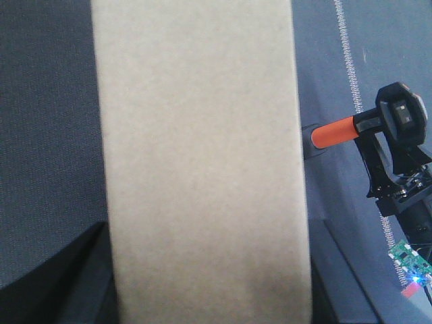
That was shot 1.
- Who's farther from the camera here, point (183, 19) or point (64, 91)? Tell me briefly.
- Comparing point (183, 19) with point (64, 91), the object at greater depth is point (64, 91).
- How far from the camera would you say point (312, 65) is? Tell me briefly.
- The range from the camera to point (312, 65) is 47.4 centimeters.
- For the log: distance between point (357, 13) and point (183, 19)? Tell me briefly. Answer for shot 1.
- The real-world distance between point (357, 13) and point (183, 19) is approximately 59.2 centimeters.
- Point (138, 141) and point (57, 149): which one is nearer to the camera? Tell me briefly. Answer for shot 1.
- Between point (138, 141) and point (57, 149), the one more in the foreground is point (138, 141).
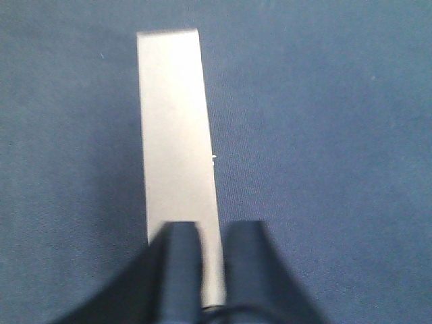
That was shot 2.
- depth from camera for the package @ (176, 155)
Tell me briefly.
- The range from the camera to the package @ (176, 155) is 17.1 centimeters.
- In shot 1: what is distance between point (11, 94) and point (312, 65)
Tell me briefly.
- The real-world distance between point (11, 94) and point (312, 65) is approximately 37.9 centimeters.
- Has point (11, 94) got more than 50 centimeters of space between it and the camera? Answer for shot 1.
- No
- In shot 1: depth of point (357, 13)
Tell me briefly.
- The camera is separated from point (357, 13) by 56.5 centimeters.
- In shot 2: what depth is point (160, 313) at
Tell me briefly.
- The estimated depth of point (160, 313) from the camera is 6.8 centimeters.
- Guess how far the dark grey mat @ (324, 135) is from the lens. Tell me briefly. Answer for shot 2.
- Measured from the camera, the dark grey mat @ (324, 135) is 43.3 centimeters away.
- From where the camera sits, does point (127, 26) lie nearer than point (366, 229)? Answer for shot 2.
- No
